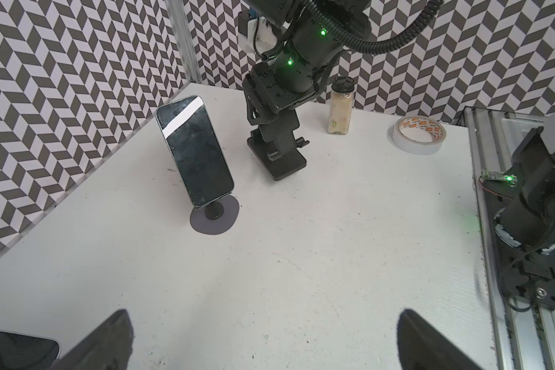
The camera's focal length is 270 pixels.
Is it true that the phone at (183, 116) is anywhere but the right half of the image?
yes
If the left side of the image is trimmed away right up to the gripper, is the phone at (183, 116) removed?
yes
